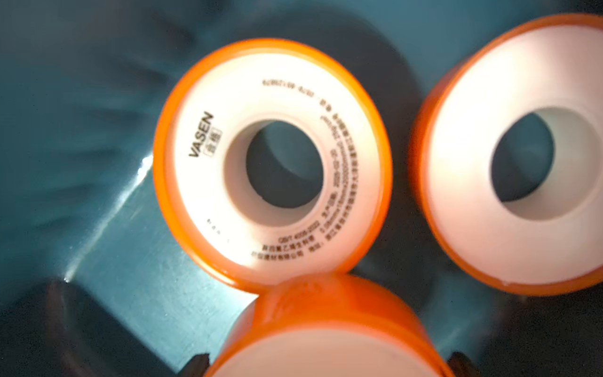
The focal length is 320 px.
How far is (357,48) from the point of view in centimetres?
10.6

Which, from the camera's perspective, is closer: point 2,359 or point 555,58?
point 555,58

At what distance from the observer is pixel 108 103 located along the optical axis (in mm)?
100

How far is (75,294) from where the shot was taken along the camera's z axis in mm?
137

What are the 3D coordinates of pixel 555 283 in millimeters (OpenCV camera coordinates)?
(75, 26, 88)

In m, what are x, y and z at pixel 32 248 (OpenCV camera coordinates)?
(-0.090, 0.019, 0.115)

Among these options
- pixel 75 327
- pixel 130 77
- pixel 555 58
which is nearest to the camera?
pixel 555 58

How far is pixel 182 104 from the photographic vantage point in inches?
3.78

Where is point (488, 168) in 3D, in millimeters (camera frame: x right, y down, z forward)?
(53, -5, 85)

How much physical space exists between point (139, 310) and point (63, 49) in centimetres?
9.8

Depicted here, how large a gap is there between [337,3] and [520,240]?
0.09 metres

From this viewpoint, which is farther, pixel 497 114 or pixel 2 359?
pixel 2 359

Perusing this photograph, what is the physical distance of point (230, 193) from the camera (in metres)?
0.10

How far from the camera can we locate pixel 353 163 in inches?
3.56

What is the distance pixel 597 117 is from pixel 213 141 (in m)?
0.11

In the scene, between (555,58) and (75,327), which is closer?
(555,58)

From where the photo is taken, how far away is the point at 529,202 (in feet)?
0.33

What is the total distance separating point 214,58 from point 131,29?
2.2 cm

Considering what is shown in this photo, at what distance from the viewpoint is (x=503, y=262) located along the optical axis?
8.9 centimetres

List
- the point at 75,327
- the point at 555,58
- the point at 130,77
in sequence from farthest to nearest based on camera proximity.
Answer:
the point at 75,327 → the point at 130,77 → the point at 555,58

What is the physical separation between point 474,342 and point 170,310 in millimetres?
122

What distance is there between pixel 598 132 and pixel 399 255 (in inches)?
2.68

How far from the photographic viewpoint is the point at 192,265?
0.13 m
